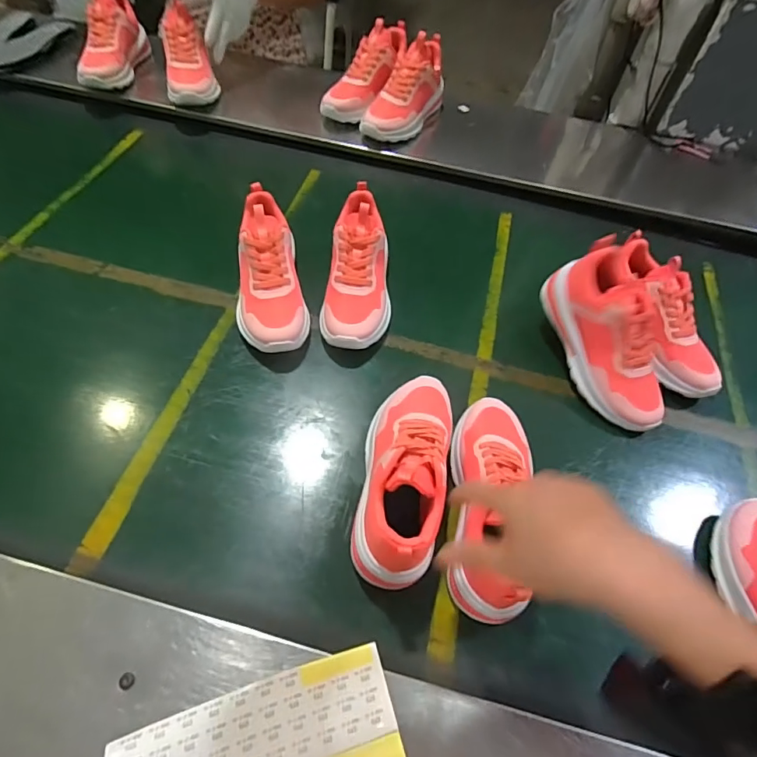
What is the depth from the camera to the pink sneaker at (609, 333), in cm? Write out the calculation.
Opposite edges: (579, 257), (649, 430)
Real span parallel to the image plane ≈ 23.9 cm
Span in the image = √((649 - 579)² + (430 - 257)²) = 187 px
Focal length ≈ 470 px
Depth = focal length × real span / span in the image = 470 × 23.9 / 187 = 60.1 cm
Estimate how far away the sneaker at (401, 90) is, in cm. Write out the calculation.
Opposite edges: (439, 34), (372, 139)
Real span parallel to the image plane ≈ 22.4 cm
Span in the image = √((439 - 372)² + (139 - 34)²) = 125 px
Depth = focal length × real span / span in the image = 470 × 22.4 / 125 = 84.2 cm
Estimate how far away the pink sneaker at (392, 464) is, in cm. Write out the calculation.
Opposite edges: (420, 375), (387, 590)
Real span parallel to the image plane ≈ 22.7 cm
Span in the image = √((420 - 387)² + (590 - 375)²) = 218 px
Depth = focal length × real span / span in the image = 470 × 22.7 / 218 = 48.9 cm
